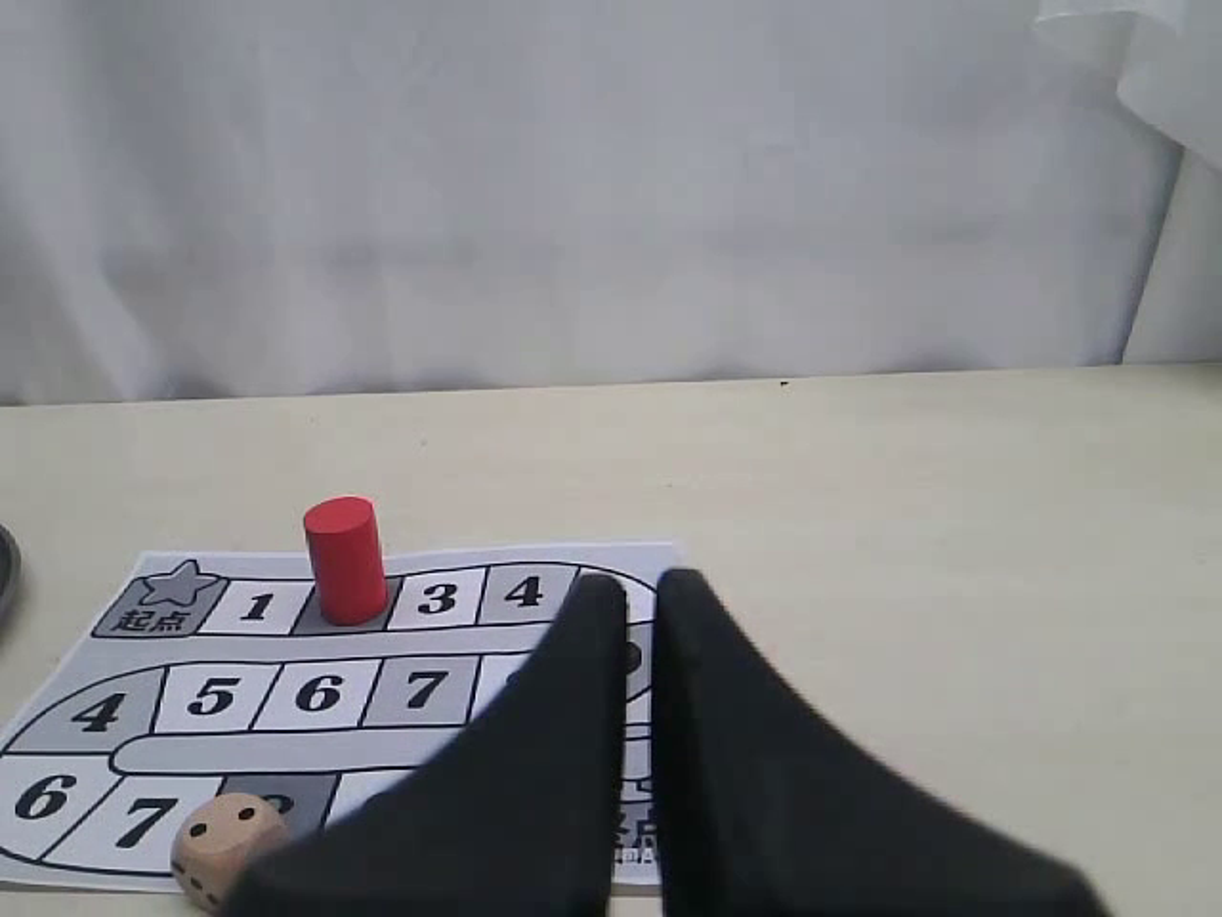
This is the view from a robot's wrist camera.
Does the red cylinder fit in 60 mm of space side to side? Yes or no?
Yes.
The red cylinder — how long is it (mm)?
63
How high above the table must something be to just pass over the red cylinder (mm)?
53
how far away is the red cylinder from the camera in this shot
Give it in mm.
458
